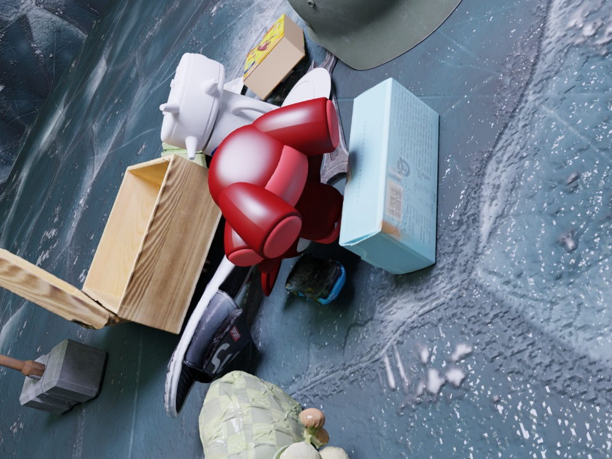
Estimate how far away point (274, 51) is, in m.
0.860
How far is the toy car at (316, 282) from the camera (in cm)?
61.1
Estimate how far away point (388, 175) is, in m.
0.524
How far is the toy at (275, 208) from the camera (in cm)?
58.1
